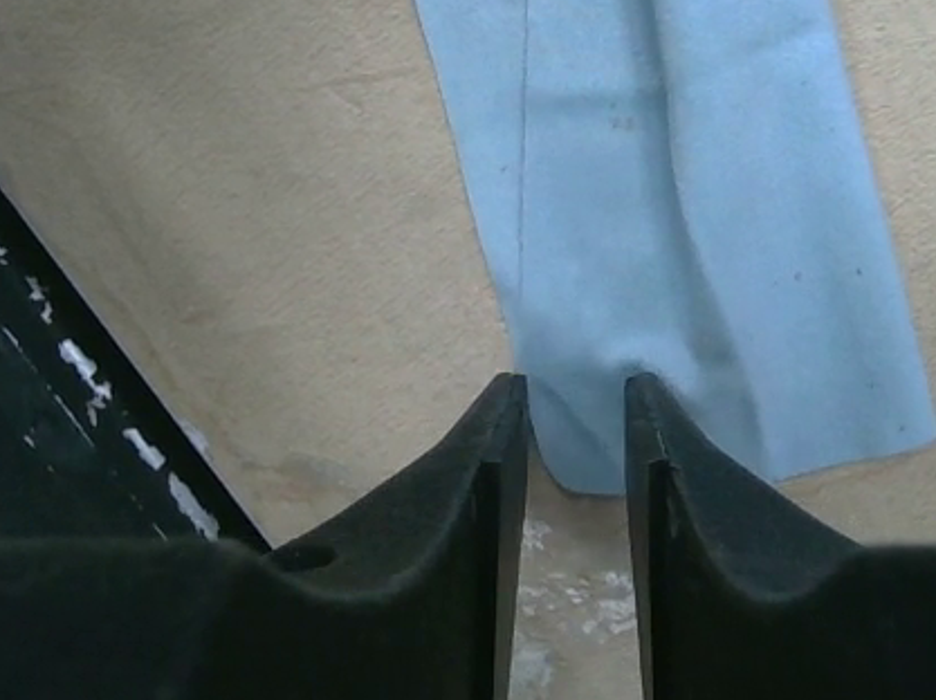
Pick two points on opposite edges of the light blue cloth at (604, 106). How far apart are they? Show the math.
True span ≈ 6.2 cm
Opposite edges: (459, 145), (835, 46)
Span in the image = sqrt((835 - 459)^2 + (145 - 46)^2) = 389 px
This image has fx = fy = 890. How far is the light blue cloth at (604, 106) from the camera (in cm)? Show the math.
Distance from the camera = focal length * true span / span in the image = 890 * 6.2 / 389 = 14.2 cm
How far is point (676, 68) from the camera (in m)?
0.138
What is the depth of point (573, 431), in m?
0.156
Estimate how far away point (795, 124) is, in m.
0.138
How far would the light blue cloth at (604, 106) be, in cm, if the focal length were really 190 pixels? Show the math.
Distance from the camera = focal length * true span / span in the image = 190 * 6.2 / 389 = 3.0 cm
